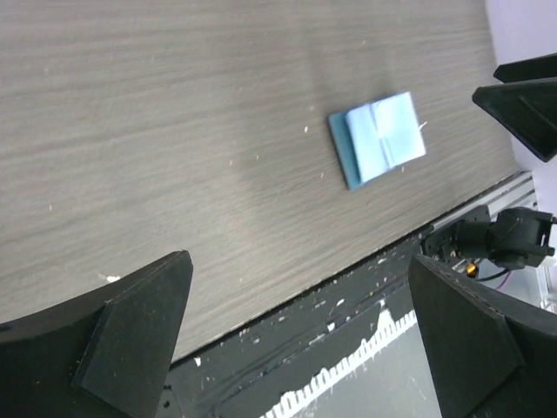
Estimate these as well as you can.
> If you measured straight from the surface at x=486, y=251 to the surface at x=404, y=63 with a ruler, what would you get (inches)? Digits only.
12.8
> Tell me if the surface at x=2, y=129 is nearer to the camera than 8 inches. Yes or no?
no
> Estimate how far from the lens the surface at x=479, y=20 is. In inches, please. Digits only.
27.6
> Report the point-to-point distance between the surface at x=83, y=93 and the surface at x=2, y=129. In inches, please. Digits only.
2.7
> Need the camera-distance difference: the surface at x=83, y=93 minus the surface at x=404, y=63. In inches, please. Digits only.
-9.0
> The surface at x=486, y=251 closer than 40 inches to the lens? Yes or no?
yes
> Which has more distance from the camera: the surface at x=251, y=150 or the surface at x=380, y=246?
surface at x=380, y=246
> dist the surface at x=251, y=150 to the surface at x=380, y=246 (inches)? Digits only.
9.5
